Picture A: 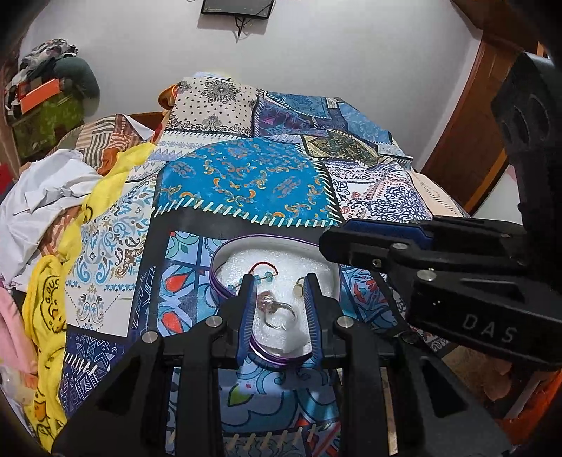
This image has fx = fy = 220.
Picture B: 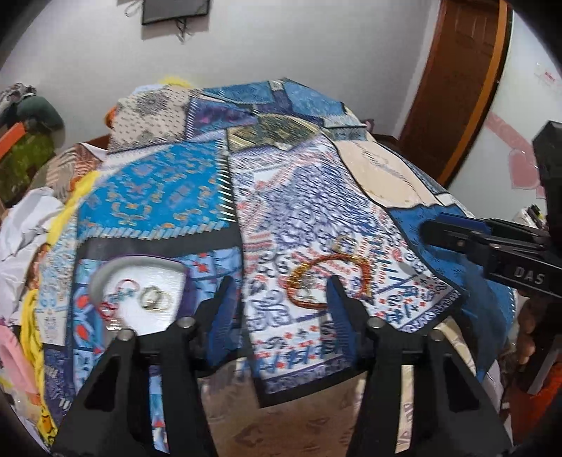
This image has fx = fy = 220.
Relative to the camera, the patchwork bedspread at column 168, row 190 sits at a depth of 25.2 centimetres.
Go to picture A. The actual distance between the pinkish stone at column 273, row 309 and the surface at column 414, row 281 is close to 10.3 centimetres.
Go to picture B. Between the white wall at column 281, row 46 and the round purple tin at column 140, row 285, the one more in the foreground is the round purple tin.
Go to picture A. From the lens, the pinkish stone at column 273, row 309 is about 14.0 centimetres away.
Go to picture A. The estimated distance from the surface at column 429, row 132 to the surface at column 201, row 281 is 240.4 centimetres.
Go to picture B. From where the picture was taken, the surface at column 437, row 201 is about 29.6 centimetres away.
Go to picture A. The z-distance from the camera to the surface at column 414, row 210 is 23.6 centimetres.
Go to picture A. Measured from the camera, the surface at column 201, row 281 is 16.2 centimetres away.
